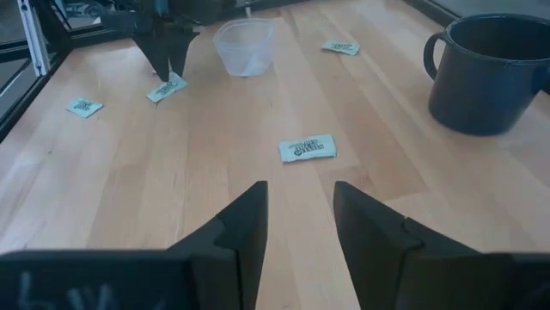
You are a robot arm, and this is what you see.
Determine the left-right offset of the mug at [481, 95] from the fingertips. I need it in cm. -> Right by 18.7 cm.
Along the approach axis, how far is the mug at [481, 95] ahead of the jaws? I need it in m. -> Approximately 0.173 m.
